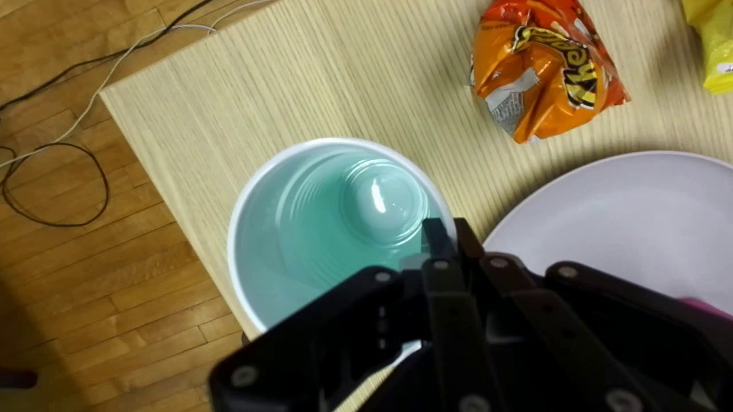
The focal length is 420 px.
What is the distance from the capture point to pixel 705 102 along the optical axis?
0.297m

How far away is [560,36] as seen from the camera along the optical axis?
0.714 feet

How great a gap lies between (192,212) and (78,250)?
97.9cm

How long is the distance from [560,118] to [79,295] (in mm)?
1272

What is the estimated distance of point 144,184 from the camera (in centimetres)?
102.5

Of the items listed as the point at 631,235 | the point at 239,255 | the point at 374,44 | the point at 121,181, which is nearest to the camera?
the point at 239,255

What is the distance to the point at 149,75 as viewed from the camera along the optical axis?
0.963 feet

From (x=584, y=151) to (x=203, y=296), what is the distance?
1.035 metres

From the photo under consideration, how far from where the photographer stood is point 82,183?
102.7cm

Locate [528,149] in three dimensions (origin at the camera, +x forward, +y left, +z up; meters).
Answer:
(0.305, -0.116, 0.041)

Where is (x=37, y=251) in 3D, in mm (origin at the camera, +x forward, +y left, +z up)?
(1079, 853, -117)

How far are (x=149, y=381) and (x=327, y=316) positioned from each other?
1330 mm

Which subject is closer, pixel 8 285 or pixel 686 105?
pixel 686 105

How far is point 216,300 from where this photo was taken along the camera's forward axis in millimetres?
1108

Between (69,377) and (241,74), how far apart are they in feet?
4.287

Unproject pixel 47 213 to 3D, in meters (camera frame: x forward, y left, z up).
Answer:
(1.050, 0.806, -0.020)

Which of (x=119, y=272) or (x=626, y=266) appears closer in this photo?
(x=626, y=266)

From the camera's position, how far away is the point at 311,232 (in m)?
0.211

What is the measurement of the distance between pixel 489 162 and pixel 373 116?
0.299 feet

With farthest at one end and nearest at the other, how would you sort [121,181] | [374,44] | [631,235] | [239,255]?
[121,181]
[631,235]
[374,44]
[239,255]

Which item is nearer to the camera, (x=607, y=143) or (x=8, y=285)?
(x=607, y=143)

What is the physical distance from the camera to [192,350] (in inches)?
45.42

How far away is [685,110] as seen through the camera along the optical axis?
298 millimetres
